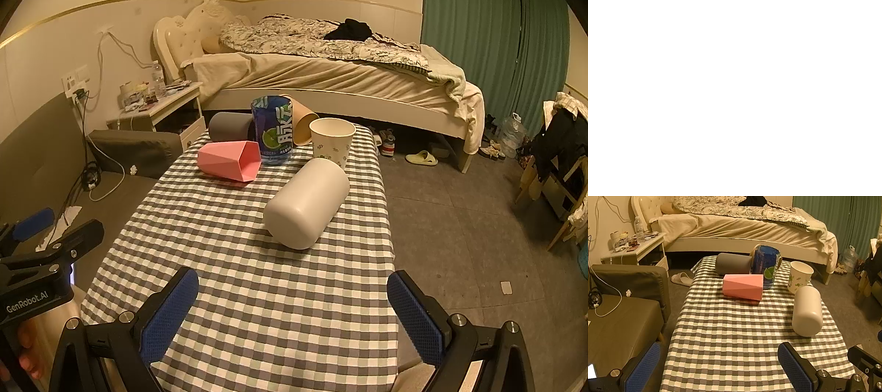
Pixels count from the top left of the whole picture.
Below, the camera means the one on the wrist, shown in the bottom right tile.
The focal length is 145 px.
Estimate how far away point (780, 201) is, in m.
2.041
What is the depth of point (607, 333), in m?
0.501
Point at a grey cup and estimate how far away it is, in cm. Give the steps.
Position in the image: (733, 264)
Edges: (715, 263), (750, 266)
Size in the image = √((750 - 715)² + (266 - 263)²) = 35 px
Real size ≈ 10.2 cm
Depth = focal length × real size / size in the image = 145 × 10.2 / 35 = 42.3 cm
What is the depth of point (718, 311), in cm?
32.6
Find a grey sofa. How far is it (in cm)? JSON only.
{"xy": [607, 317], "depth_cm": 56.9}
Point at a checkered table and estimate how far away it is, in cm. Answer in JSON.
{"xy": [724, 363], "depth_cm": 23.2}
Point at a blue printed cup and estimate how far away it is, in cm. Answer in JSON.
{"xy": [764, 267], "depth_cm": 35.2}
